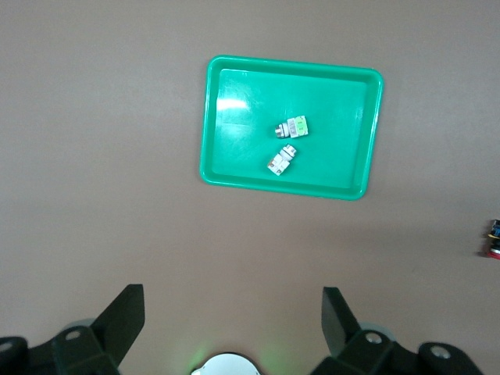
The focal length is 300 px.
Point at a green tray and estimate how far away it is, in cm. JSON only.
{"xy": [234, 164], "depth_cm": 63.5}
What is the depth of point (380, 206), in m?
0.631
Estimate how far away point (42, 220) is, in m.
0.686
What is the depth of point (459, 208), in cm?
62.2
